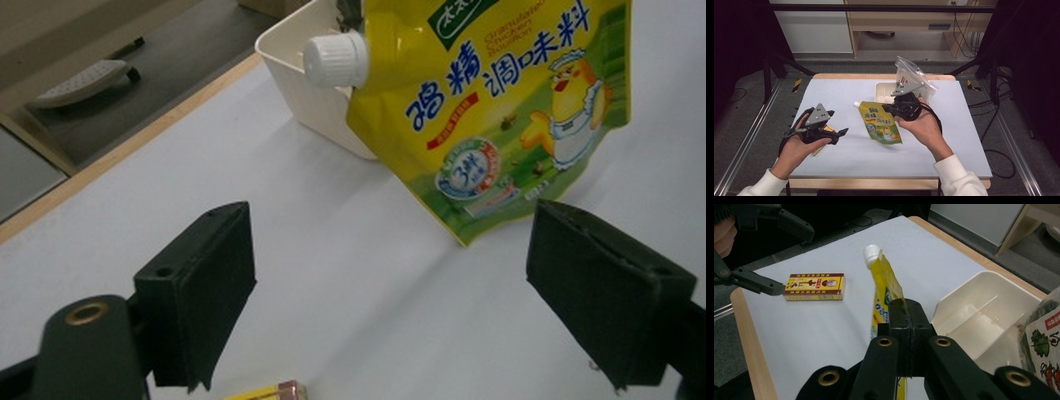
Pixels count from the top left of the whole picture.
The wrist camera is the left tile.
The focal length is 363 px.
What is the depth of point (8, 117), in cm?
107.7
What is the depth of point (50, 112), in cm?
163.5
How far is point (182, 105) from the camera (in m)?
0.479
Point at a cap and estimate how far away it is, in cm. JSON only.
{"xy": [333, 57], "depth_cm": 13.7}
